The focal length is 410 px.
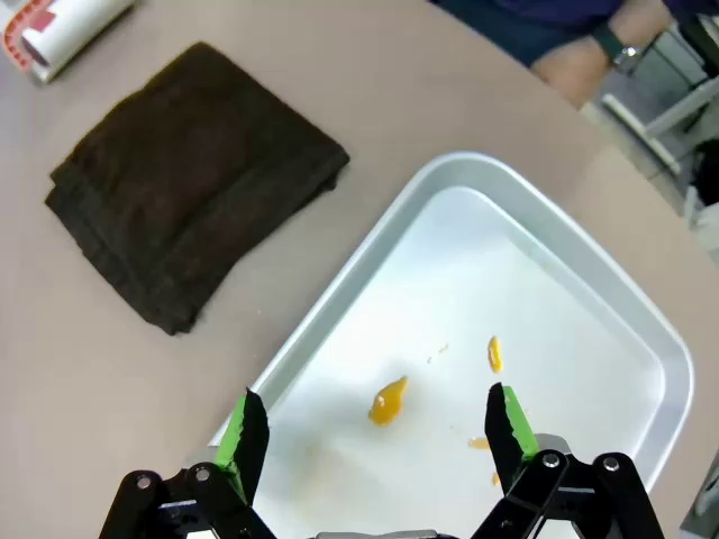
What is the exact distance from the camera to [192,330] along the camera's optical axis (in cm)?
23.8

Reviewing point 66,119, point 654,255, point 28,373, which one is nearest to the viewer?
point 28,373

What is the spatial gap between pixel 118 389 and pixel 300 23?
30.2 cm

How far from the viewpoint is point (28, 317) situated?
0.726 ft

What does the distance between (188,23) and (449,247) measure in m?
0.277

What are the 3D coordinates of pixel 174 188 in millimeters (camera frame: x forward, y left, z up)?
(240, 117, 56)

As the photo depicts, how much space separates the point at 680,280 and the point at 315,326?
12.98 inches

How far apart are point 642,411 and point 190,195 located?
1.231 ft

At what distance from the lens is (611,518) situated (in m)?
0.066

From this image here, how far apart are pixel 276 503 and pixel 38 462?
0.583 feet

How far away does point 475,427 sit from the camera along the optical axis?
0.822 feet

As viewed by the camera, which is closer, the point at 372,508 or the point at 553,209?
the point at 372,508

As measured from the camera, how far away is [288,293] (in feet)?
0.819

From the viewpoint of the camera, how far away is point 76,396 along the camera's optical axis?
0.219 meters

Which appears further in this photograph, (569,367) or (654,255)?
(654,255)

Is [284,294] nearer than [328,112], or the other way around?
[284,294]

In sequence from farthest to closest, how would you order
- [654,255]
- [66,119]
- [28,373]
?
[654,255], [66,119], [28,373]

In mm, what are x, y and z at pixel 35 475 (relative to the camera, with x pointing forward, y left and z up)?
(202, 233, -143)

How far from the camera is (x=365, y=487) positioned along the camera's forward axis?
23.4 cm

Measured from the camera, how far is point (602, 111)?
36.38 inches

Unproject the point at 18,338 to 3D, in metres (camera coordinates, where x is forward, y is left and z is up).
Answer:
(0.217, 0.242, -0.044)

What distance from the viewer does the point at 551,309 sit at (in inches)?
10.69

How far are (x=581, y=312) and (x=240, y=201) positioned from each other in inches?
9.86
